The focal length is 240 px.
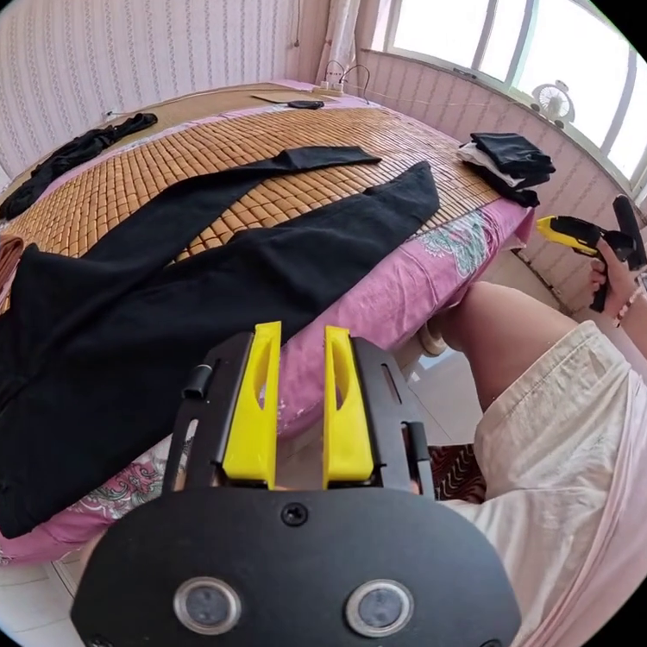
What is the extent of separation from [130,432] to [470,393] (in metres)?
1.201

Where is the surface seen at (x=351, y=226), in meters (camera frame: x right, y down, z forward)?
(0.054, -0.180, 0.431)

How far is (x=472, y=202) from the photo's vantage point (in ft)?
2.016

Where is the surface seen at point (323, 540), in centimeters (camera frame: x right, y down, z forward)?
(0.1, 4.8, 4.1)

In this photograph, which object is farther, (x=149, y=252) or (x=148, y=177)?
(x=148, y=177)

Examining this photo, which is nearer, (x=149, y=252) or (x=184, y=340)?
(x=184, y=340)

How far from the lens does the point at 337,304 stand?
34.9 centimetres

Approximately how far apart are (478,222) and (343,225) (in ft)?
1.396

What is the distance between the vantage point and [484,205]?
24.60 inches

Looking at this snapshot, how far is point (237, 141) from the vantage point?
2.081 ft

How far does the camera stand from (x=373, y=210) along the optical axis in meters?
0.466

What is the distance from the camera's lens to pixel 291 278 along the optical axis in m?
0.338

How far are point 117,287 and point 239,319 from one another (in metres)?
0.194

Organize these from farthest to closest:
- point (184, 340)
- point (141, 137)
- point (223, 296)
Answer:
1. point (141, 137)
2. point (223, 296)
3. point (184, 340)

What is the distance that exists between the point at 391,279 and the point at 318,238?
13.8 centimetres

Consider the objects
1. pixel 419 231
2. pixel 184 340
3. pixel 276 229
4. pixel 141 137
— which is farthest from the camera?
pixel 141 137

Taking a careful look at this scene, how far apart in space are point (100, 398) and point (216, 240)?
1.007ft

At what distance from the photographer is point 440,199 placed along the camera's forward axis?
0.574 metres

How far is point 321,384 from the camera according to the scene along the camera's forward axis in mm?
315

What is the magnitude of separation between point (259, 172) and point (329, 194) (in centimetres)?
17.8

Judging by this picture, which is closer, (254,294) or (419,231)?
(254,294)

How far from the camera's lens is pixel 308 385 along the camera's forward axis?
311mm

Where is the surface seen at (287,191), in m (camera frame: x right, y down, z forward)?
(-0.076, -0.297, 0.493)
